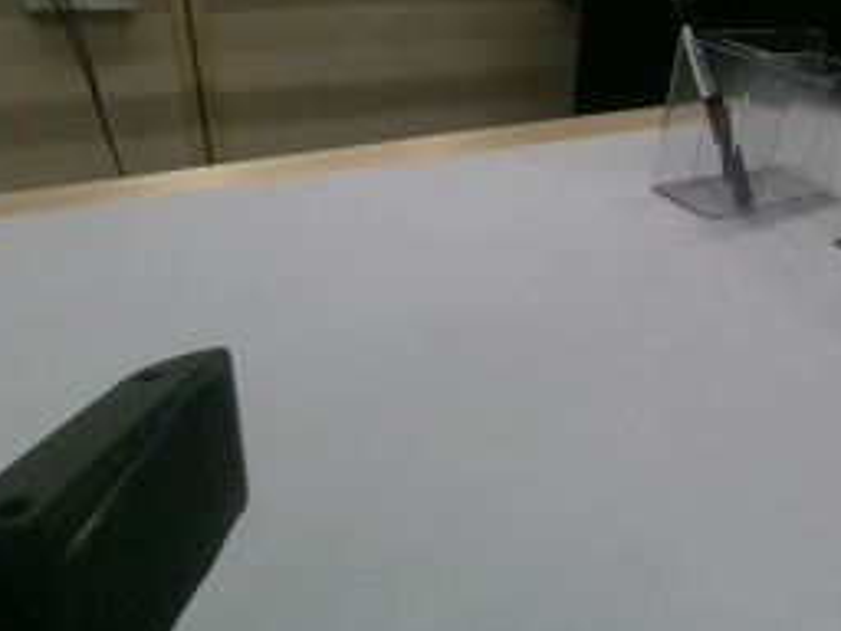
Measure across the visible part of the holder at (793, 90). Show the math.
Real span ≈ 11.6 cm
Edges: (762, 31), (762, 205)
Span in the image = 205 − 31 = 174 px
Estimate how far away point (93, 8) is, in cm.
121.9
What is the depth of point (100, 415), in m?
0.072
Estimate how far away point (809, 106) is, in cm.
44.2
